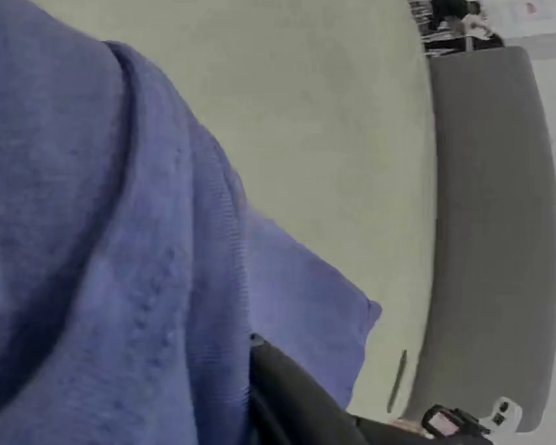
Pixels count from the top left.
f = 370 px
Between the point at (466, 93) and the point at (287, 111), which is further from where the shot was taken? Answer in a sentence.
=> Seen from the camera, of the point at (287, 111) and the point at (466, 93) the further one is the point at (466, 93).
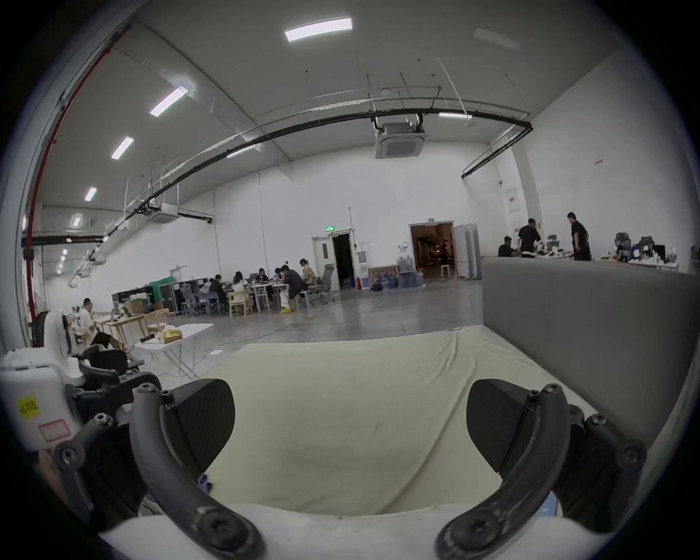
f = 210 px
Between the point at (484, 204) and the point at (216, 127), which is further from where the shot was taken? Answer in a sentence.
=> Seen from the camera, of the point at (216, 127) and the point at (484, 204) the further one is the point at (484, 204).
